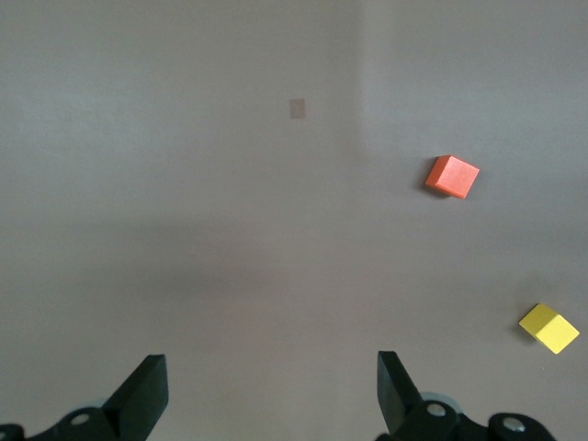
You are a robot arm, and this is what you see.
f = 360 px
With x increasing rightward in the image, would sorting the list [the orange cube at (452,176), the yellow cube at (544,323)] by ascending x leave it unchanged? yes
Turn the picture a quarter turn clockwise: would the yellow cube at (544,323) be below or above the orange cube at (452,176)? below
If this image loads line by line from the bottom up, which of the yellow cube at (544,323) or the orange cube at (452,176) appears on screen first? the yellow cube
